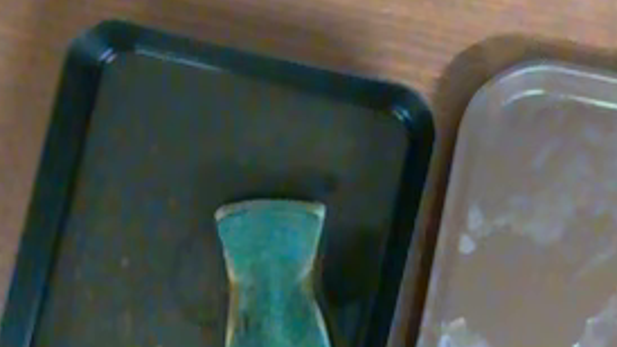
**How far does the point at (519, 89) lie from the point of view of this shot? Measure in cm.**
Close to 39.4 centimetres.

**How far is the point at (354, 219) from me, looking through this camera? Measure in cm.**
I'd say 39.2 centimetres.

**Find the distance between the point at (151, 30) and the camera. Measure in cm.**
Approximately 36.4 centimetres.

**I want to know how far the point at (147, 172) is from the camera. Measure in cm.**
It's roughly 39.4 centimetres from the lens.

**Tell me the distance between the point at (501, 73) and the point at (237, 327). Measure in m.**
Approximately 0.190 metres.

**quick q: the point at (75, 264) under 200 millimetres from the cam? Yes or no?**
no

